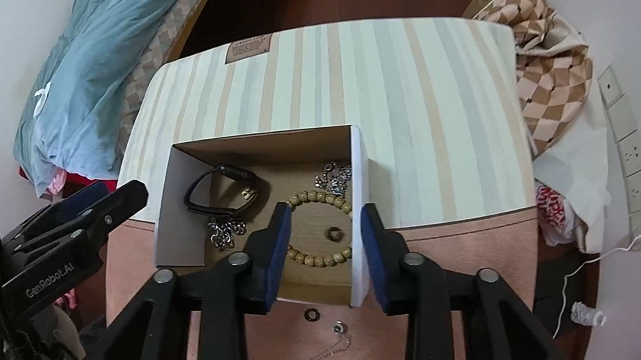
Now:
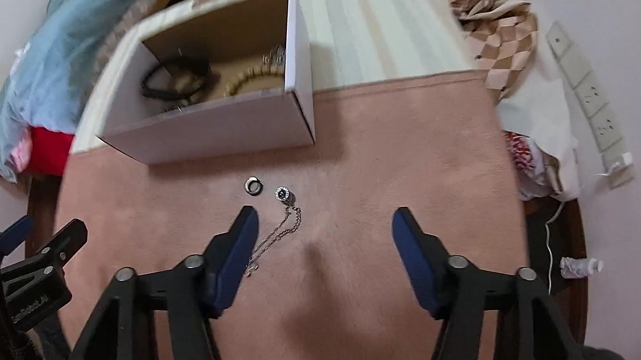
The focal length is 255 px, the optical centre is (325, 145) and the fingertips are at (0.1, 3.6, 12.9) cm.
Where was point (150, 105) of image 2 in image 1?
[195, 217]
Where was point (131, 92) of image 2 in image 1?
[176, 210]
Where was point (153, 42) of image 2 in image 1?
[189, 150]
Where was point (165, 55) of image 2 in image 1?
[207, 160]
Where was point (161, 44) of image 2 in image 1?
[202, 150]
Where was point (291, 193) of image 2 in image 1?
[345, 325]
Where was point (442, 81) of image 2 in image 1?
[497, 225]
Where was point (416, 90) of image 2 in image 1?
[470, 234]
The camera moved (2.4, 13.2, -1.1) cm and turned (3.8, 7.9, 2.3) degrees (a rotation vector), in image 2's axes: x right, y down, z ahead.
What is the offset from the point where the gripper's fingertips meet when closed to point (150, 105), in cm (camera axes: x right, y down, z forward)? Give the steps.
In image 1: (195, 217)
Lens distortion: too large to triangulate
Estimated depth ≈ 21.9 cm
Right of the camera ≈ -18.3 cm
Down from the camera ≈ -4.2 cm
From the fingertips = (right, down, depth) − fingertips = (-18.3, -4.2, 21.9) − (0.1, 3.6, 12.9) = (-18.4, -7.8, 9.0) cm
Between the fingers? no
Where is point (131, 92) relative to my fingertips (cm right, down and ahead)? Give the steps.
In image 1: (176, 210)
Lens distortion: too large to triangulate
Estimated depth ≈ 19.2 cm
Right of the camera ≈ -18.9 cm
Down from the camera ≈ -5.2 cm
From the fingertips = (right, down, depth) − fingertips = (-18.9, -5.2, 19.2) − (0.1, 3.6, 12.9) = (-19.0, -8.8, 6.3) cm
Between the fingers? no
